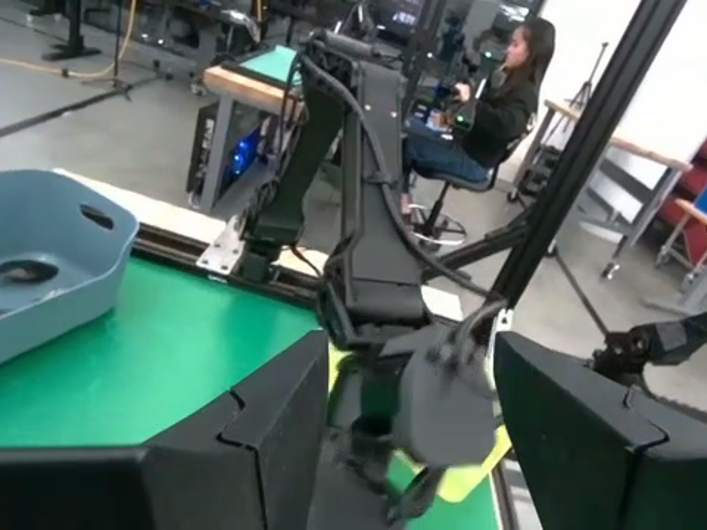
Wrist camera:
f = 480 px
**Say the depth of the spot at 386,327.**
34 cm

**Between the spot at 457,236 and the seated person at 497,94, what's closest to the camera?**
the seated person at 497,94

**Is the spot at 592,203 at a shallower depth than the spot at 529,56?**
no

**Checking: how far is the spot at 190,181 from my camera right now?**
255 cm

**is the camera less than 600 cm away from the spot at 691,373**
yes

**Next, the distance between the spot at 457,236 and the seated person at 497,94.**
109 cm

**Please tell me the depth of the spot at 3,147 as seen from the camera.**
237 cm

